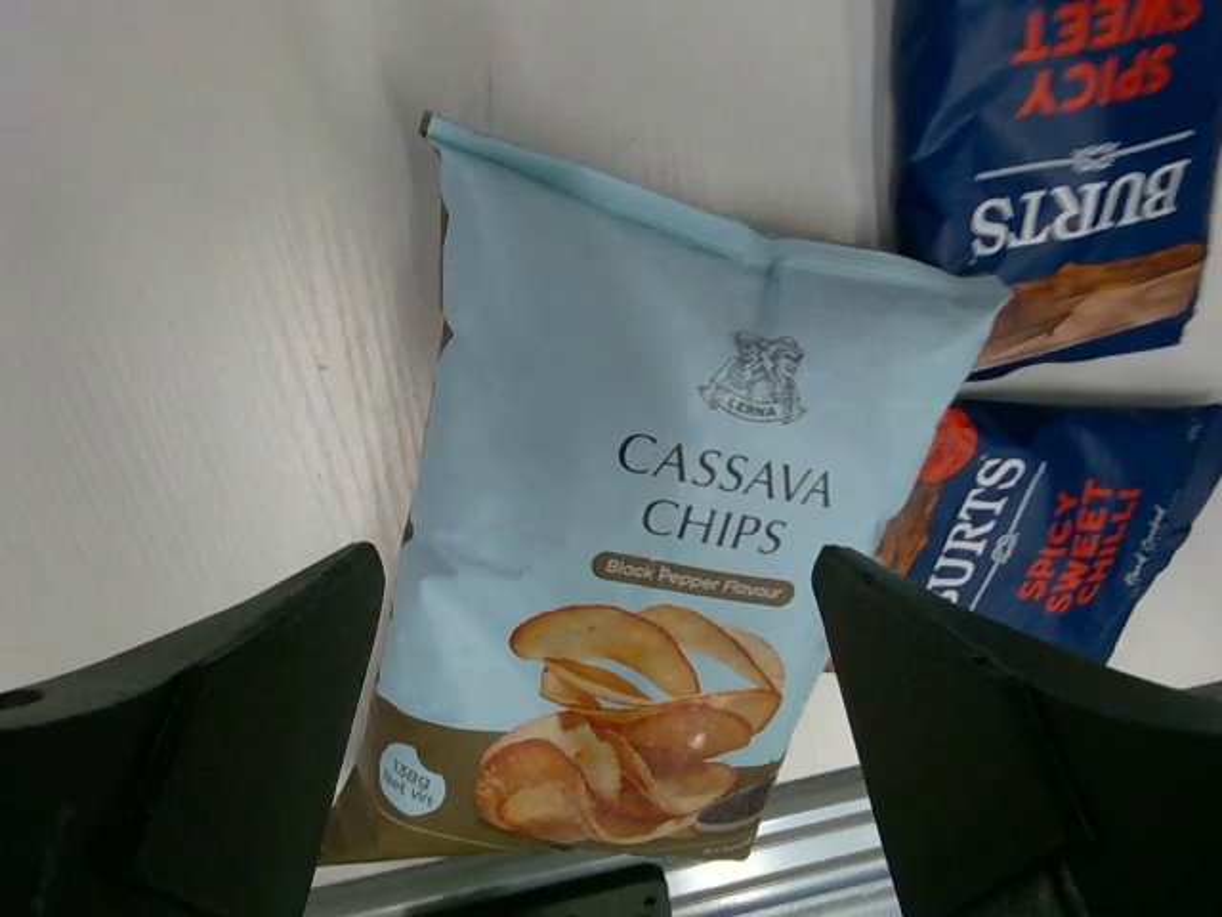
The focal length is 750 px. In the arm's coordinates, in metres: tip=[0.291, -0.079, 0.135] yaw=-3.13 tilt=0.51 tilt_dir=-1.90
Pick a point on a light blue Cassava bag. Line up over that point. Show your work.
Light blue Cassava bag: pixel (684, 400)
Spot straight below the gripper: (568, 460)
Offset right in the image ≈ 0.031 m
Offset up in the image ≈ 0.016 m
Image right, in the arm's axes = (cos(yaw), sin(yaw)) = (cos(-3.13), sin(-3.13)) = (-1.000, -0.012)
Image up, in the arm's axes = (-sin(yaw), cos(yaw)) = (0.012, -1.000)
Move = offset right * image right + offset up * image up = 0.031 * (-1.000, -0.012) + 0.016 * (0.012, -1.000) = (-0.031, -0.016) m
New position = tip + move = (0.291, -0.079) + (-0.031, -0.016) = (0.260, -0.095) m
Length of the move = sqrt((-0.031)^2 + (-0.016)^2) = 0.035 m
Already lined up (within 0.02 m)? 0.035 >= 0.02, so no
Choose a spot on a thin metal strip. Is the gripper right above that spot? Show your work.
Thin metal strip: pixel (816, 860)
Spot straight below the gripper: (568, 460)
Offset right in the image ≈ 0.138 m
Offset up in the image ≈ -0.267 m
Image right, in the arm's axes = (cos(yaw), sin(yaw)) = (cos(-3.13), sin(-3.13)) = (-1.000, -0.012)
Image up, in the arm's axes = (-sin(yaw), cos(yaw)) = (0.012, -1.000)
Move = offset right * image right + offset up * image up = 0.138 * (-1.000, -0.012) + (-0.267) * (0.012, -1.000) = (-0.141, 0.265) m
New position = tip + move = (0.291, -0.079) + (-0.141, 0.265) = (0.150, 0.186) m
Length of the move = sqrt((-0.141)^2 + 0.265^2) = 0.300 m
Lined up (within 0.02 m)? 0.300 >= 0.02, so no
